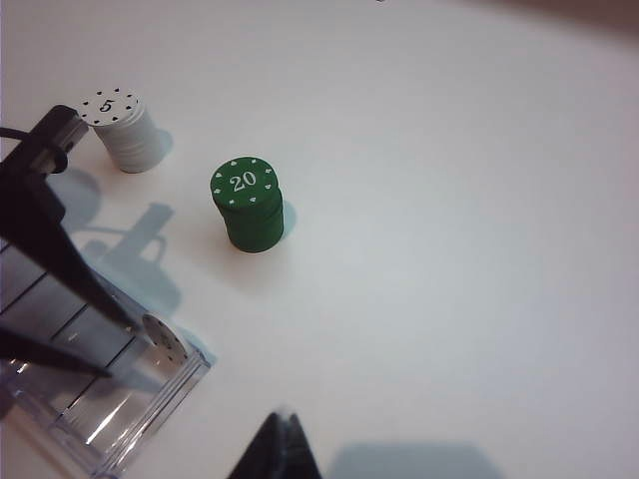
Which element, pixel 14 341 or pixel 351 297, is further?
pixel 351 297

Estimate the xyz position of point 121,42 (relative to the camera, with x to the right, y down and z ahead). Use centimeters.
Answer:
(-19.8, -19.1, 44.4)

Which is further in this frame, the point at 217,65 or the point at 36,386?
the point at 217,65

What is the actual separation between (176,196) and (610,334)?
0.30 metres

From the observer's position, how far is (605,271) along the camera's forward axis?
0.28 m

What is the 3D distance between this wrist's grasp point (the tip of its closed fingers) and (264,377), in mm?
171

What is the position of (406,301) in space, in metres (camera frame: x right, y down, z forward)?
(0.050, 0.039, 0.279)

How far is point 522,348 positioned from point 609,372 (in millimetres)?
46

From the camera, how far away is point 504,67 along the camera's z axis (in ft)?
1.28

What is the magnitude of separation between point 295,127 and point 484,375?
0.23 meters

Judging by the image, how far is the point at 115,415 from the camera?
25.2 centimetres

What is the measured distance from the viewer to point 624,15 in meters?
0.42

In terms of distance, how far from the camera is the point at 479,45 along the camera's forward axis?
1.339 ft

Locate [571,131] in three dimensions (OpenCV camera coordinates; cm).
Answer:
(18.7, -8.1, 34.7)

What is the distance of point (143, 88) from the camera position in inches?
15.94

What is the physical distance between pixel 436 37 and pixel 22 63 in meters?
0.39

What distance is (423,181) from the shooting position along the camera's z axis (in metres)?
0.33

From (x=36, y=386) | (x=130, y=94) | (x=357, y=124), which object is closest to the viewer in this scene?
(x=36, y=386)

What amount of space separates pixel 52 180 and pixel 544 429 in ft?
1.22

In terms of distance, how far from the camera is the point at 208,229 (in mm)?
318

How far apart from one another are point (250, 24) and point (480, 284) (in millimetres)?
337

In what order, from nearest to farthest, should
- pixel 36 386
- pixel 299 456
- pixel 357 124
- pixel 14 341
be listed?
pixel 299 456
pixel 14 341
pixel 36 386
pixel 357 124

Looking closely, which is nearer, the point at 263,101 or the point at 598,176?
the point at 598,176

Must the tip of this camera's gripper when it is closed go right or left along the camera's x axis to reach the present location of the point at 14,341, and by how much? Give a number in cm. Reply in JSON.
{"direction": "left", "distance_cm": 12.0}

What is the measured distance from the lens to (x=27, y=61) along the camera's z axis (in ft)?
1.44

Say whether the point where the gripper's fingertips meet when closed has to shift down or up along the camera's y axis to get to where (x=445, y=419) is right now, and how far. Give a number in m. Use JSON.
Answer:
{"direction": "down", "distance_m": 0.059}

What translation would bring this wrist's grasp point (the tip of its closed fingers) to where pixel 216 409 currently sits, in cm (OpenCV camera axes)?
(-5.1, 5.8, 15.6)
